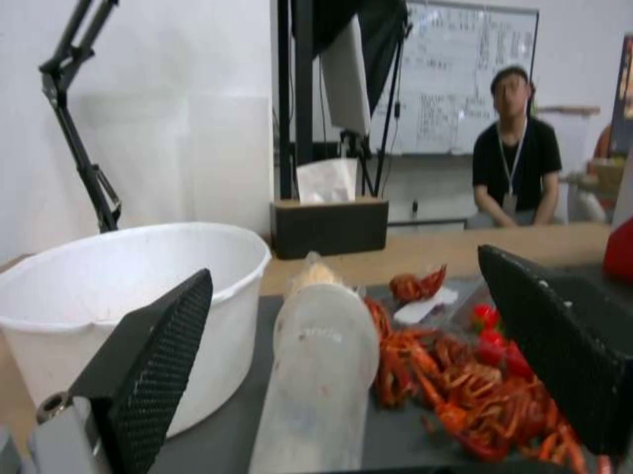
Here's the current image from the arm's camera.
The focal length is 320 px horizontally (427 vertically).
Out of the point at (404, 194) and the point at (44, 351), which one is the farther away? the point at (404, 194)
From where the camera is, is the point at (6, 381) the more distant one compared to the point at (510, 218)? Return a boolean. false
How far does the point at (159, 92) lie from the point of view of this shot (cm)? roughly 61.4cm
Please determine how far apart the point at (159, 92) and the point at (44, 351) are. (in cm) roughly 49.1cm
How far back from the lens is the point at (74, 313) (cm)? roughly 32.0cm
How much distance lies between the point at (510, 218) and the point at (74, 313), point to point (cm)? roughly 213.8cm
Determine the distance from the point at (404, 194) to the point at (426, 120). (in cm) roughly 53.3cm
